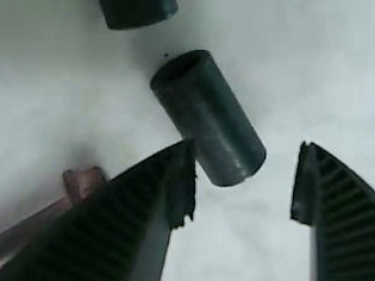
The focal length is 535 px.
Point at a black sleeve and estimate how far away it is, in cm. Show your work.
Location: (206, 116)
Opposite edges: (173, 59), (245, 179)
Size in pixels = √((245 - 173)² + (179 - 59)²) = 140 px
Real size ≈ 3.9 cm
Distance = focal length × real size / size in pixels = 535 × 3.9 / 140 = 14.9 cm
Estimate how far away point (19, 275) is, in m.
0.09
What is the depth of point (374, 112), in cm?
18.1
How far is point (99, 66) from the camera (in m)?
0.14
